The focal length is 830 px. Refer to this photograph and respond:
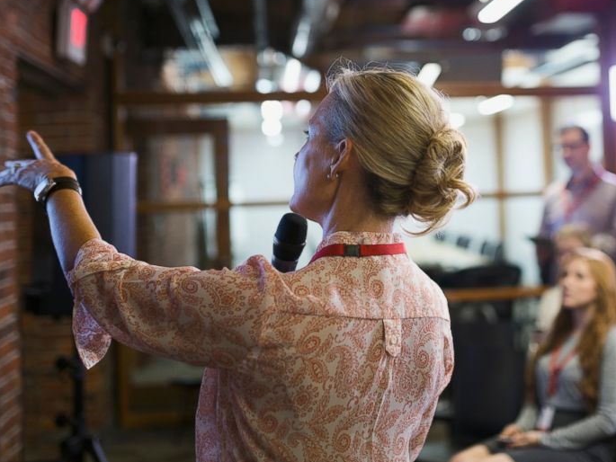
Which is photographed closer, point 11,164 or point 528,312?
point 11,164

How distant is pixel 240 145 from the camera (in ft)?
17.1

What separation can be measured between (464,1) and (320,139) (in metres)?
4.83

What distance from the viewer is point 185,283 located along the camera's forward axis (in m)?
1.11

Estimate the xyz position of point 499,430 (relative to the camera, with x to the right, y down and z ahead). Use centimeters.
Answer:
(77, 81, 331)

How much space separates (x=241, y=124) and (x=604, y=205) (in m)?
2.23

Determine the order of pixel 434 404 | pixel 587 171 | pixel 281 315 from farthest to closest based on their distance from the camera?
pixel 587 171
pixel 434 404
pixel 281 315

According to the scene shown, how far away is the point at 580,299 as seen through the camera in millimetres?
3038

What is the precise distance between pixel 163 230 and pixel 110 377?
0.96 m

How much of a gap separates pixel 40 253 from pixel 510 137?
346 cm

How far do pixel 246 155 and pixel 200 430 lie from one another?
4.03 meters

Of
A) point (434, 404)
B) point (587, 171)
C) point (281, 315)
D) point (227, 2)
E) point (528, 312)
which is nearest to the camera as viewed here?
point (281, 315)

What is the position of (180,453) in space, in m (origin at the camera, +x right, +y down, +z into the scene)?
(-0.71, 1.24, 4.63)

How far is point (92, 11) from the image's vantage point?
4.41 m

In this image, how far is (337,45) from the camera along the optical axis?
8189 millimetres

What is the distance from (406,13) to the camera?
679cm

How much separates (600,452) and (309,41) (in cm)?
568

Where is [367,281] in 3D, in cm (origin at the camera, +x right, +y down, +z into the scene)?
(9, 7, 119)

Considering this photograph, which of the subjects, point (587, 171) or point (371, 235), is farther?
point (587, 171)

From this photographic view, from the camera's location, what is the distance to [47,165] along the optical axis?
1.34 meters

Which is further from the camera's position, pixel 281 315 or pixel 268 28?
pixel 268 28

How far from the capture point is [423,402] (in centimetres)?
128

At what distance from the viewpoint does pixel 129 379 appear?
17.0 ft
